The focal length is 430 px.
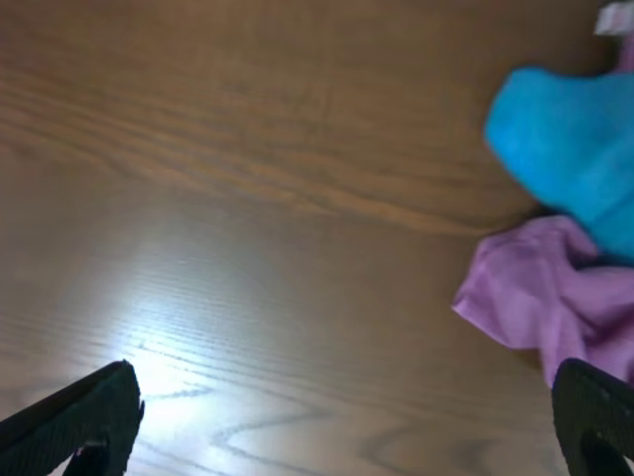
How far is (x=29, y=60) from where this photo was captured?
0.380 meters

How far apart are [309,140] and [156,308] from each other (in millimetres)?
205

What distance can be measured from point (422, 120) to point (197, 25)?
0.697 feet

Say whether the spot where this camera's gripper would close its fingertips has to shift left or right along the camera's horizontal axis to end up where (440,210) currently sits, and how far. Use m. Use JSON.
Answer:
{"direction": "right", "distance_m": 0.107}

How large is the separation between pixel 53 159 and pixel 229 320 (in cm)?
21.0

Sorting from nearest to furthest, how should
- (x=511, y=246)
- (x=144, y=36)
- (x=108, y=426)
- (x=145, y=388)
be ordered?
(x=108, y=426) < (x=511, y=246) < (x=144, y=36) < (x=145, y=388)

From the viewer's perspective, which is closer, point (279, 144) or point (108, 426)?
point (108, 426)

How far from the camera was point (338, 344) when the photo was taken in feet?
1.297

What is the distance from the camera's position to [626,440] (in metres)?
0.069

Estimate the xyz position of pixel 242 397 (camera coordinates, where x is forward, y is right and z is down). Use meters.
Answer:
(0.401, -0.069, 0.148)

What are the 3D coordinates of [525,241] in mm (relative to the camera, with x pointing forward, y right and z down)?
(344, 172, 3)

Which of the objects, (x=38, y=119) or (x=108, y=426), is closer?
(x=108, y=426)

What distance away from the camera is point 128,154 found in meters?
0.385

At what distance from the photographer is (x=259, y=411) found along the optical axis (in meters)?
0.402

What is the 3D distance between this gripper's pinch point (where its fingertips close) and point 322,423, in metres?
0.337

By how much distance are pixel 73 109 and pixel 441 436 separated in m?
0.448

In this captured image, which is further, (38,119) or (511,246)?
(38,119)

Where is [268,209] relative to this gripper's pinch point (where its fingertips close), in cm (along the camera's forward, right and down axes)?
(29.2, -4.7, -6.0)

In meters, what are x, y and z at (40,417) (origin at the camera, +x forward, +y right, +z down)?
(0.070, -0.044, 0.028)

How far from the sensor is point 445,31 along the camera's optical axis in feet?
1.213

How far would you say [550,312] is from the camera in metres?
0.321

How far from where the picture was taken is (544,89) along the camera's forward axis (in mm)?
351

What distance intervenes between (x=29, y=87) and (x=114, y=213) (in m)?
0.129

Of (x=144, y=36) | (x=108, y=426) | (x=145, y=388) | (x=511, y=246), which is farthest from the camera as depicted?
(x=145, y=388)

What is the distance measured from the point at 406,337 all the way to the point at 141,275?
247 millimetres

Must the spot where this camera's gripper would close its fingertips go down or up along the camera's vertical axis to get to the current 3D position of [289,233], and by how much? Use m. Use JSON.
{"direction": "up", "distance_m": 0.039}

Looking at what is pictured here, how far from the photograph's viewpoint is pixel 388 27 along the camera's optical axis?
371 millimetres
